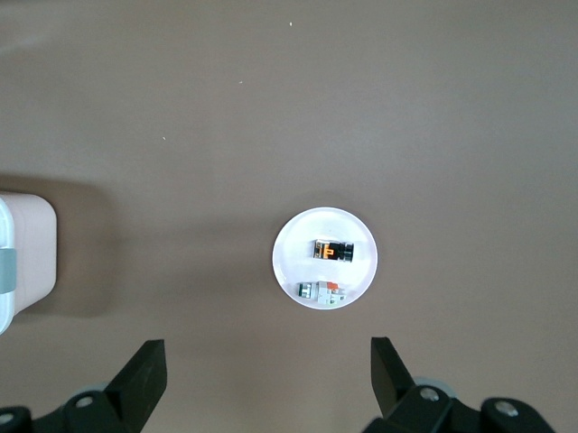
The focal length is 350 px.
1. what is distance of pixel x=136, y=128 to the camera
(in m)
Approximately 0.619 m.
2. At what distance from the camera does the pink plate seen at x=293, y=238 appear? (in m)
Roughly 0.630 m from the viewpoint.
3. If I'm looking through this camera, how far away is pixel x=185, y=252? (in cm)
Somewhere near 64.2 cm.
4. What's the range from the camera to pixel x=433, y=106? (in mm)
598 mm, roughly.
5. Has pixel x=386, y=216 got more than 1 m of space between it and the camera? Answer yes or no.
no
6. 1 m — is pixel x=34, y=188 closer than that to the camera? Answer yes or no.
yes
